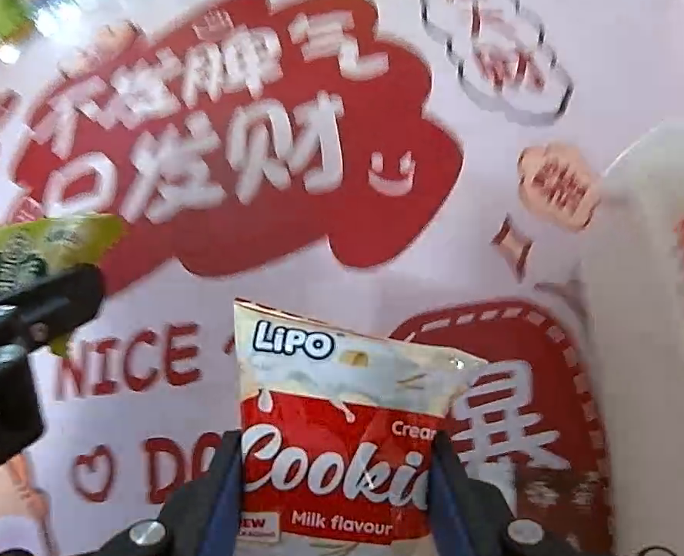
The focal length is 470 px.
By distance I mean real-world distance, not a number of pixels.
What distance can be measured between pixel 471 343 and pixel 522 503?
0.074 m

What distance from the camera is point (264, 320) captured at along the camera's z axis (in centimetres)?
11.1

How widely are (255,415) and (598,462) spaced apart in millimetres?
157

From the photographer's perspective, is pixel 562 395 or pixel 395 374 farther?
pixel 562 395

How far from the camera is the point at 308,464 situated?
9.6cm

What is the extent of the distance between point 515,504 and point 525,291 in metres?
0.098

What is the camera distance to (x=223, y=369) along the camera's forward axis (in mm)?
212

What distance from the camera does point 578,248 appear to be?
0.216 meters

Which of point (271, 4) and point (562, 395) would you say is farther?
point (271, 4)

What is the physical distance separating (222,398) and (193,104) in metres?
0.202

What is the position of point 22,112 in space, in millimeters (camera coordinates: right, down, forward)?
(-290, -160, 341)

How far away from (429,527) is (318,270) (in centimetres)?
15.2

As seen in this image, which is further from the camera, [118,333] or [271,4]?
[271,4]

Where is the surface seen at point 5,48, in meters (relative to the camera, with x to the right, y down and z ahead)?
(-0.390, -0.283, 0.400)

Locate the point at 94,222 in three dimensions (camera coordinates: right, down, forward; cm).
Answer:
(-7.7, -1.9, 13.3)

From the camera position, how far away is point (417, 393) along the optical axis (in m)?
0.101

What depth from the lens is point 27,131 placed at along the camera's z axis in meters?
0.325

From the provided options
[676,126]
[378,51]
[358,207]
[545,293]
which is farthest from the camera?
[378,51]

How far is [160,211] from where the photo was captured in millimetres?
258

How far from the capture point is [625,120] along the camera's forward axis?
25.0 cm

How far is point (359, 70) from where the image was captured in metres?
0.288

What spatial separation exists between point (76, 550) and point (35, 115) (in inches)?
13.72

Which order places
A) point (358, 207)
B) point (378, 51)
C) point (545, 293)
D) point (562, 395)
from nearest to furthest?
point (562, 395), point (545, 293), point (358, 207), point (378, 51)
